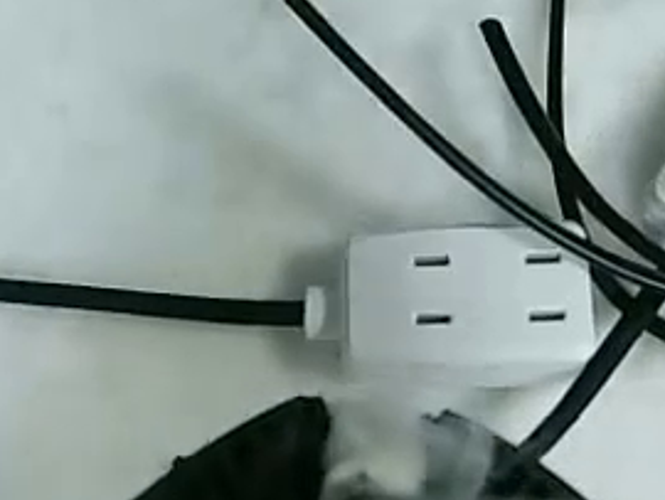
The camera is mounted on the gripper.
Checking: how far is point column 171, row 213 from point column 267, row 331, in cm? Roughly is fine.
Roughly 3 cm.
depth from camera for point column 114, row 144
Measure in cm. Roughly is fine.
Roughly 25 cm.
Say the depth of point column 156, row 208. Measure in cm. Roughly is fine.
Roughly 24 cm.
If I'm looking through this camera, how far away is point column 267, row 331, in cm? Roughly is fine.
Roughly 23 cm.
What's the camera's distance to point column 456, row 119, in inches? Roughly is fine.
Roughly 10 in.
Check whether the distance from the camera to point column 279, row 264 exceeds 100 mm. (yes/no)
Yes.
